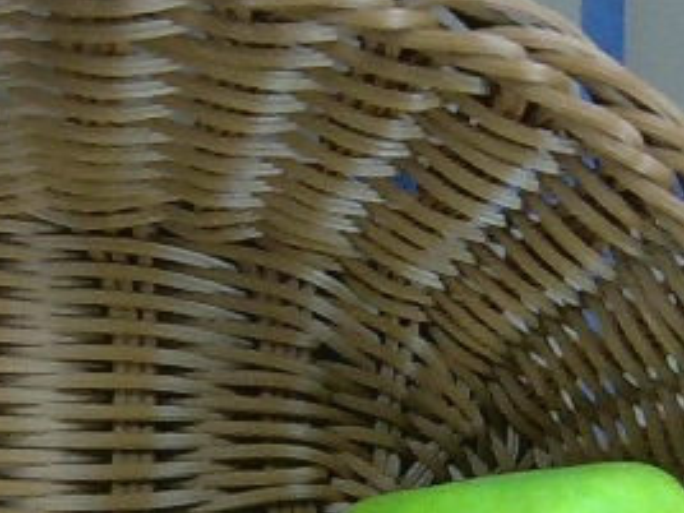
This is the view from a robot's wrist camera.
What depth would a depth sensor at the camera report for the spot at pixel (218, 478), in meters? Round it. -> 0.23 m
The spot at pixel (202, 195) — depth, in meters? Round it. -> 0.23 m
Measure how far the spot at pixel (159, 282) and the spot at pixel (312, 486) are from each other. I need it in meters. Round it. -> 0.05 m
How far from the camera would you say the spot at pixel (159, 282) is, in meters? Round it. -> 0.24 m
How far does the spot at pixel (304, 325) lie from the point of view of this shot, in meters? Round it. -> 0.24 m
